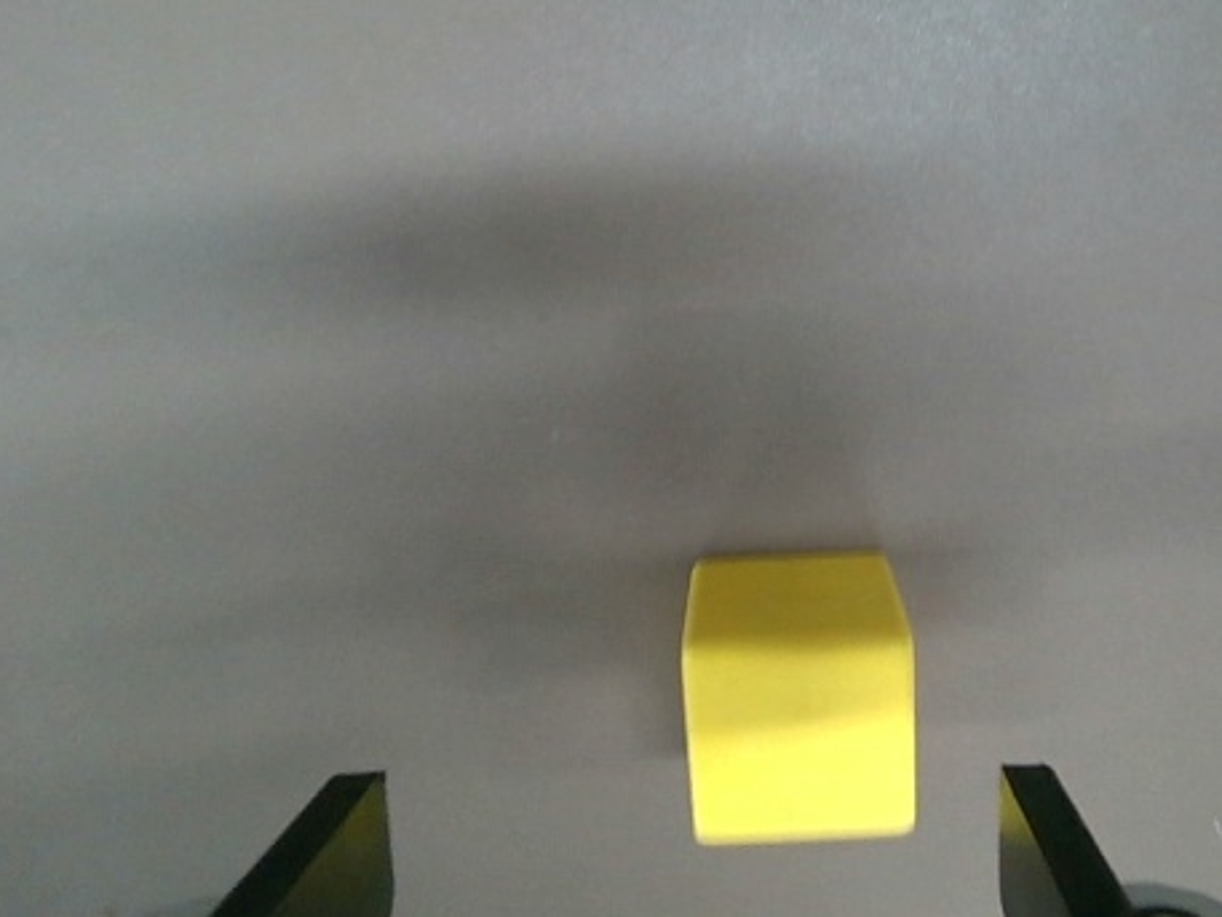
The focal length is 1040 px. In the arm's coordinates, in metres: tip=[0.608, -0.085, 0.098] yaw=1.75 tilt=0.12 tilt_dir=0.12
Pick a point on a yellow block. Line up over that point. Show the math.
Yellow block: pixel (795, 661)
Spot straight below the gripper: (713, 603)
Error right in the picture ≈ 0.018 m
Error up in the picture ≈ -0.006 m
Picture right, in the arm's axes = (cos(yaw), sin(yaw)) = (cos(1.75), sin(1.75)) = (-0.178, 0.984)
Picture up, in the arm's axes = (-sin(yaw), cos(yaw)) = (-0.984, -0.178)
Move = error right × picture right + error up × picture up = 0.018 × (-0.178, 0.984) + (-0.006) × (-0.984, -0.178) = (0.003, 0.019) m
New position = tip + move = (0.608, -0.085) + (0.003, 0.019) = (0.611, -0.066) m
Length of the move = √(0.003² + 0.019²) = 0.019 m
Lined up before moving (within 0.02 m)? 0.019 < 0.02, so yes
